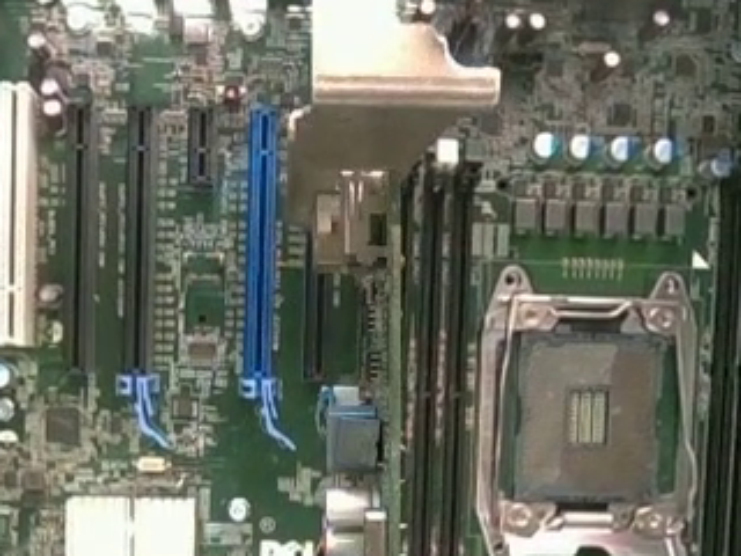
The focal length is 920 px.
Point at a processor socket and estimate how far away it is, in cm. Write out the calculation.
Pixel: (584, 462)
Edges: (583, 547), (587, 296)
Size in the image = sqrt((587 - 583)^2 + (547 - 296)^2) = 251 px
Actual size: about 8.6 cm
Distance from the camera = focal length * actual size / size in the image = 920 * 8.6 / 251 = 31.5 cm
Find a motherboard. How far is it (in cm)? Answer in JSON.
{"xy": [600, 323], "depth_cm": 31.6}
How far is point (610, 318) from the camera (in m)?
0.316
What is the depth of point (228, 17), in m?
0.307
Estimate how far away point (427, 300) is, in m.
0.313
